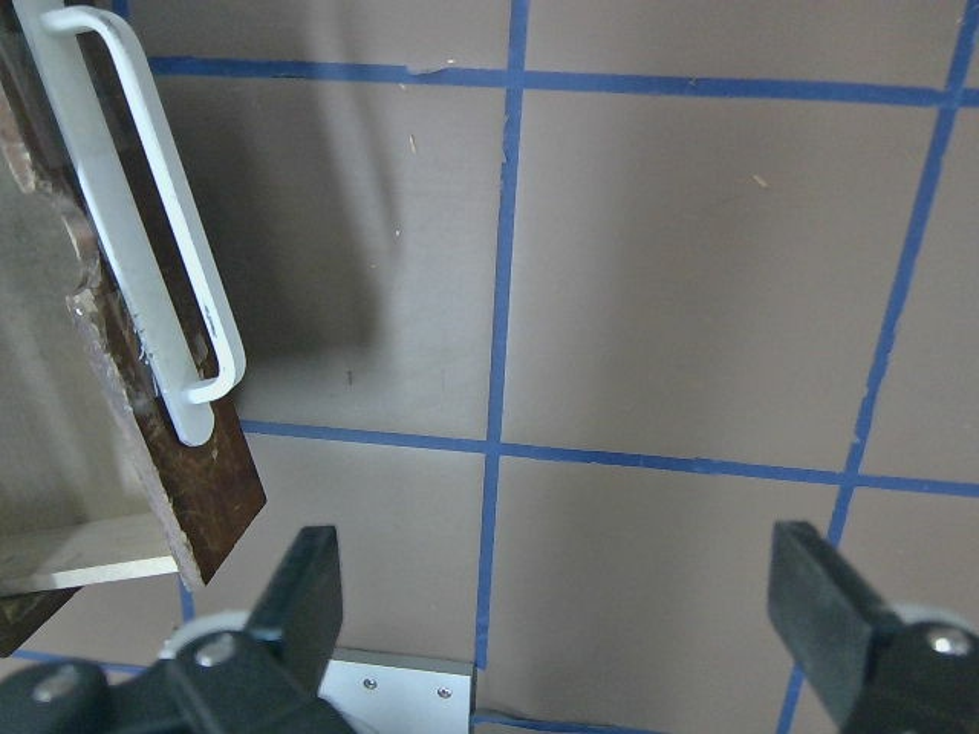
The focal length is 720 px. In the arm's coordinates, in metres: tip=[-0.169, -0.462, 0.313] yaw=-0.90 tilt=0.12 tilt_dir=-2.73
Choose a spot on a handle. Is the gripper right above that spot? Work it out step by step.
Handle: at (49, 23)
Where the gripper would land: (545, 271)
Offset right in the picture ~ -0.190 m
Offset up in the picture ~ 0.129 m
Picture right, in the arm's axes = (cos(yaw), sin(yaw)) = (cos(-0.90), sin(-0.90)) = (0.622, -0.783)
Picture up, in the arm's axes = (-sin(yaw), cos(yaw)) = (0.783, 0.622)
Move = offset right * picture right + offset up * picture up = -0.190 * (0.622, -0.783) + 0.129 * (0.783, 0.622) = (-0.017, 0.229) m
Target = tip + move = (-0.169, -0.462) + (-0.017, 0.229) = (-0.186, -0.233) m
Distance to move = sqrt((-0.017)**2 + 0.229**2) = 0.230 m
Lined up (within 0.02 m)? 0.230 >= 0.02, so no
